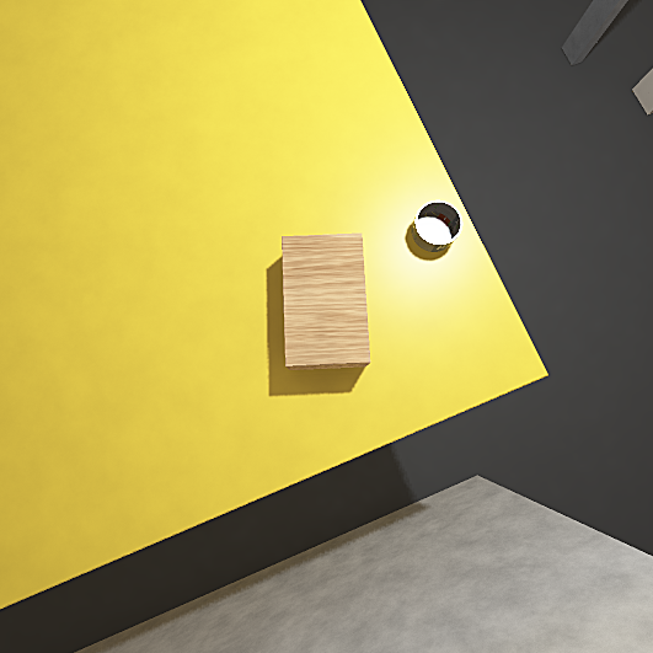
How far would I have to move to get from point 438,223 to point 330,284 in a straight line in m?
0.225
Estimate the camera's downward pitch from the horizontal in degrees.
78
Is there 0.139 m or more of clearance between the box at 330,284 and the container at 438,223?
no
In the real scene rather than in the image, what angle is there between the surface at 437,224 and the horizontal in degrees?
0
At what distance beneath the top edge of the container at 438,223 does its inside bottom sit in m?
0.029
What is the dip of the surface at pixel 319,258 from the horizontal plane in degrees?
0
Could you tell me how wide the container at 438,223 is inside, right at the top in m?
0.068
